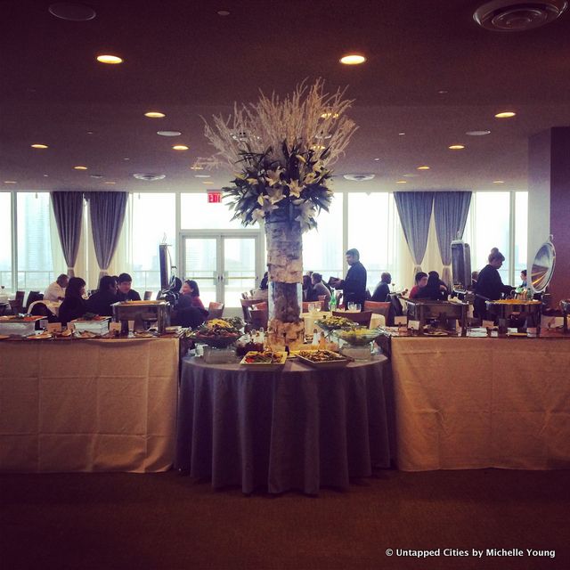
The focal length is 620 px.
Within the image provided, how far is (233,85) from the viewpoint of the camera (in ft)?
15.9

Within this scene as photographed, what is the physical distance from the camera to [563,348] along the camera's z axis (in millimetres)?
3928

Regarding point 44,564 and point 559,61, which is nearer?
point 44,564

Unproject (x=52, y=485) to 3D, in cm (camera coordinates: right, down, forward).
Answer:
(-139, 120, 369)

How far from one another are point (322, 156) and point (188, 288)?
149 inches

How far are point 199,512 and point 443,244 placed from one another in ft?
35.5

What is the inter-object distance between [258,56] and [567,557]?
339 cm

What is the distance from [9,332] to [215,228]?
9248 mm

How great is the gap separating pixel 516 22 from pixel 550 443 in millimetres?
2549

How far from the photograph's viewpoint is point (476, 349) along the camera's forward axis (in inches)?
155

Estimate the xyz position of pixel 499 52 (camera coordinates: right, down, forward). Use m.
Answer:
(1.40, -1.53, 4.05)

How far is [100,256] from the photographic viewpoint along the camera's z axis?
1312 cm

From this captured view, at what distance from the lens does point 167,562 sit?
9.01 ft

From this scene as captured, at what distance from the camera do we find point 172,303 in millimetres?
7973

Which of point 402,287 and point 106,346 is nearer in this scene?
point 106,346

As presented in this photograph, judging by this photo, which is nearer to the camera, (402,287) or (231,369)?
(231,369)

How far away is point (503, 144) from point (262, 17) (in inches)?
198

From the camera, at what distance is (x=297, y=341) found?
3.88 metres

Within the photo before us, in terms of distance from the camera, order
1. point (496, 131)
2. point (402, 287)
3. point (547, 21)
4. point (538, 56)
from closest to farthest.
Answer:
point (547, 21) → point (538, 56) → point (496, 131) → point (402, 287)

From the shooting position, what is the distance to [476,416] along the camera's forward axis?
13.0 ft

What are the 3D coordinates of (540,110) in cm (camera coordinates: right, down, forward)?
(241, -165, 585)

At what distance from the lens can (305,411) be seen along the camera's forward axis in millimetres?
3438

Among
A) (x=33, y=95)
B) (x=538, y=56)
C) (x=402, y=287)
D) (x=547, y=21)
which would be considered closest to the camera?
(x=547, y=21)
